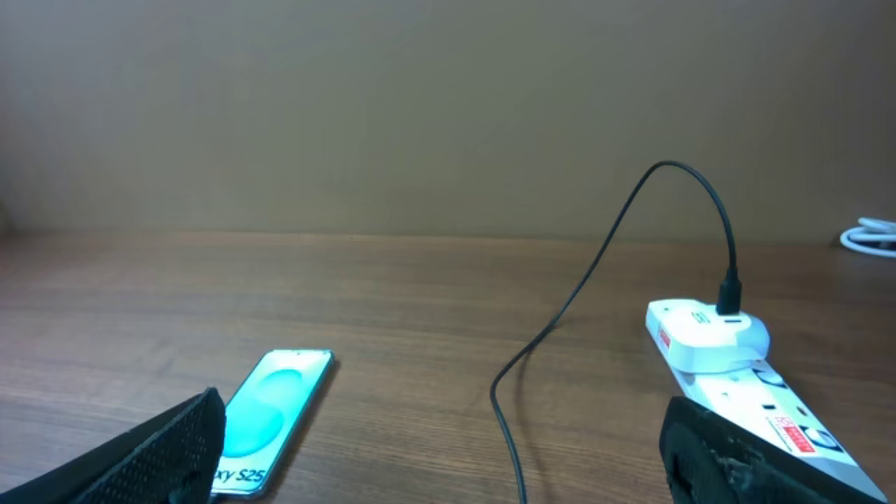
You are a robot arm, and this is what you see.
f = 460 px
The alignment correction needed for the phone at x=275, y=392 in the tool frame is 142 mm to the left and 193 mm down.
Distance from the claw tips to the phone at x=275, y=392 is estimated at 326 mm.
